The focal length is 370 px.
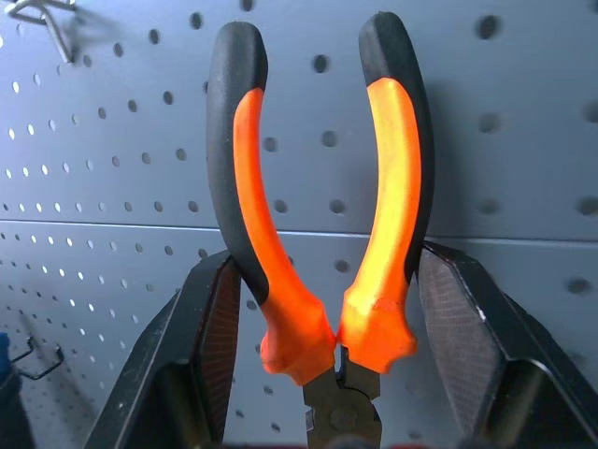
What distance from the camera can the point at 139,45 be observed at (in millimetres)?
156

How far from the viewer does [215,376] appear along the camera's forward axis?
0.229ft

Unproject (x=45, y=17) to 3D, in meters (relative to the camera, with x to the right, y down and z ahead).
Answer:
(-0.117, -0.098, 0.172)

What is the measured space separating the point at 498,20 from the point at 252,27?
0.223 ft

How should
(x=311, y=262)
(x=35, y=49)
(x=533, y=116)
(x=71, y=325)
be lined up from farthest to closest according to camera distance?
(x=71, y=325) > (x=35, y=49) > (x=311, y=262) > (x=533, y=116)

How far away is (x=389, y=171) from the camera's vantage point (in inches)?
3.42

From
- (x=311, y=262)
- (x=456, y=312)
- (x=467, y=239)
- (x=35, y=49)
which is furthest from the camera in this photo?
(x=35, y=49)

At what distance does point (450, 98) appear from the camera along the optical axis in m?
0.110

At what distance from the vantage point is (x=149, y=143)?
171 millimetres

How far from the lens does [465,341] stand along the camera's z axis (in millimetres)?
71

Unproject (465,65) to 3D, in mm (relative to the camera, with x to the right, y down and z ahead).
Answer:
(50, -46, 106)

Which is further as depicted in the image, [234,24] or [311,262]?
[311,262]

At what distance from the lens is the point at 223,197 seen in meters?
0.082

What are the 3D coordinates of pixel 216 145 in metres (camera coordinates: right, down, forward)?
(-0.017, -0.018, 0.082)

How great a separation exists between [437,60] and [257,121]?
2.45 inches

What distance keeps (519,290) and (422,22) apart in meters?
0.090

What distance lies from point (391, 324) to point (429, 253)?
0.019 meters

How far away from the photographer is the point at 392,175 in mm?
86

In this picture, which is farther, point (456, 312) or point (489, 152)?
point (489, 152)

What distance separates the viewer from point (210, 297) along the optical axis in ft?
0.238

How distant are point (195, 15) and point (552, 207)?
14.0 centimetres

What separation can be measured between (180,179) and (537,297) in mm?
148

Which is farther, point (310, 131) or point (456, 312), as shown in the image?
point (310, 131)
